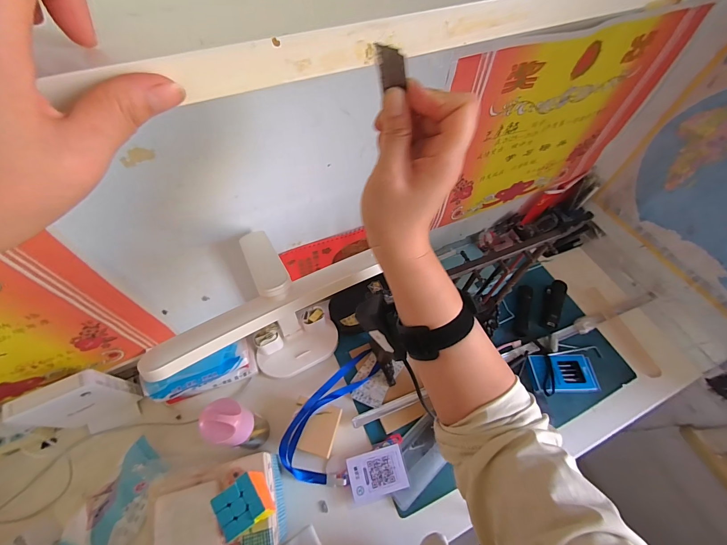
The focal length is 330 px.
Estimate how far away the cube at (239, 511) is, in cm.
43.9
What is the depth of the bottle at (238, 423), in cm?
52.1
